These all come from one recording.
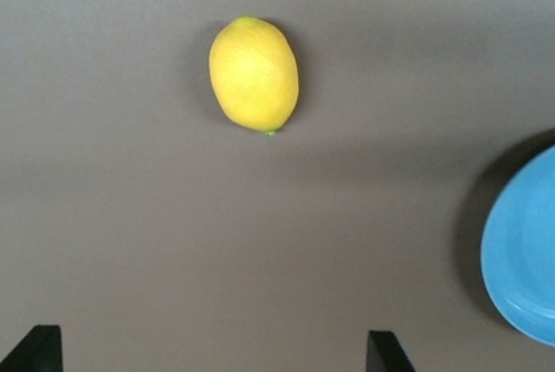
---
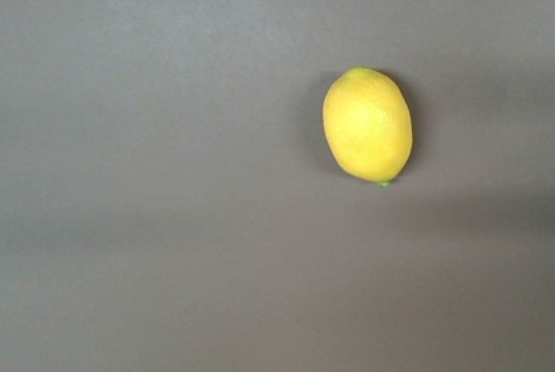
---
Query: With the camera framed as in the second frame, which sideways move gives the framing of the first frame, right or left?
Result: Right
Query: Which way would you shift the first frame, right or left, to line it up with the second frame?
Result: Right
